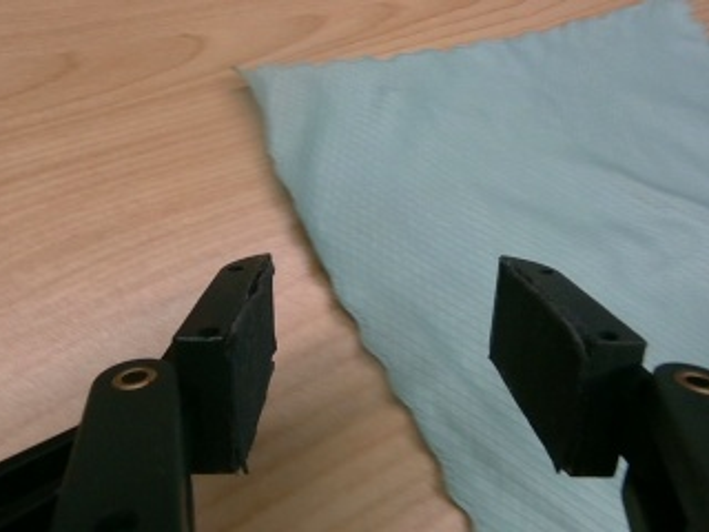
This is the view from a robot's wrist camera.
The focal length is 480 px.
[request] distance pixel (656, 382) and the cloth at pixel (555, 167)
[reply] Around 13.1 centimeters
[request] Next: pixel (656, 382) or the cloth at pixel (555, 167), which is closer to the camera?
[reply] Pixel (656, 382)
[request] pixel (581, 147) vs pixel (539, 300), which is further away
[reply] Pixel (581, 147)
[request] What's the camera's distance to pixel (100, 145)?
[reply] Around 14.0 centimeters
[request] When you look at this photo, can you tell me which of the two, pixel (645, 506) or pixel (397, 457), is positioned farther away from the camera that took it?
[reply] Pixel (397, 457)
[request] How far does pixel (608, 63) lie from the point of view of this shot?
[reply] Around 22.2 centimeters
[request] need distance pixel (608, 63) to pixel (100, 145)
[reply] Around 21.6 centimeters
